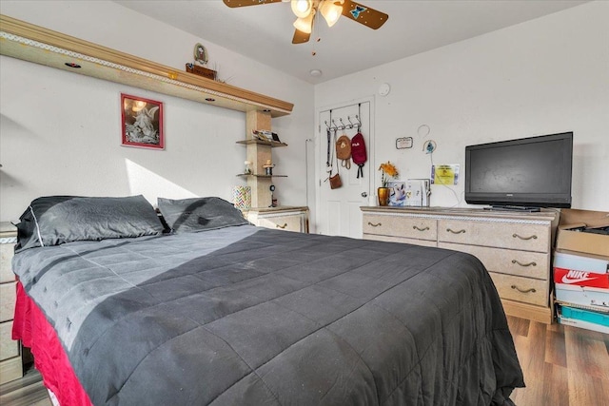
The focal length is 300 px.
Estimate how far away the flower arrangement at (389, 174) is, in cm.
382.4
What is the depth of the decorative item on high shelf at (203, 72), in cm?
304.1
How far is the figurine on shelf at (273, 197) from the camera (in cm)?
375.4
